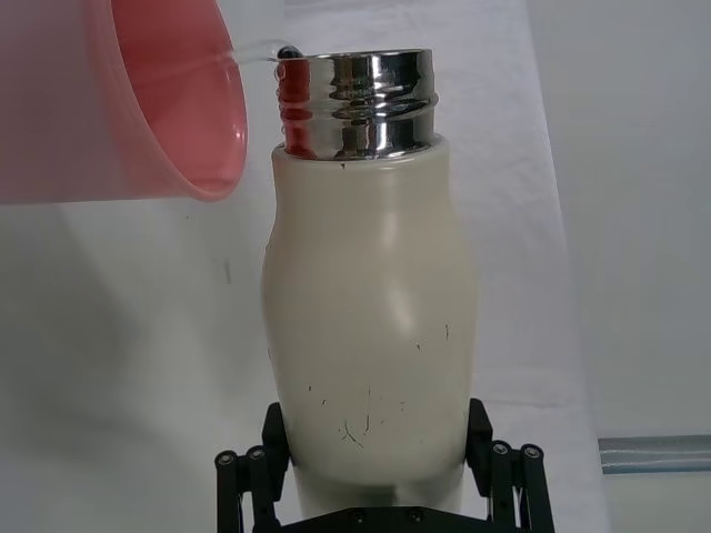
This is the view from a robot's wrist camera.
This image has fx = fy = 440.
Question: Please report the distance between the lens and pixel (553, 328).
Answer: Approximately 484 mm.

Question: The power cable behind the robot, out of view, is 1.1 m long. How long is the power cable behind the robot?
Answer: 1.1 m

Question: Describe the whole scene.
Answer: A cream bottle with a shiny, threaded metal neck sits between black gripper fingers. A pink, cup-like container is tilted beside the bottle's neck at the upper left. The background is pale, with a white cloth-like strip behind the bottle and a clear, shiny strip at the right edge.

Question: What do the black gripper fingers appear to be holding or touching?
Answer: They are on either side of the lower part of a cream-coloured bottle and appear to be gripping it.

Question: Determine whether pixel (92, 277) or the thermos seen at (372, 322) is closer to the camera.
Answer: The thermos seen at (372, 322).

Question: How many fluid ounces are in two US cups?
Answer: Two US cups contain 16 US fluid ounces.

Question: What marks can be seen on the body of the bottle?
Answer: There are small dark scratches and specks on its surface.

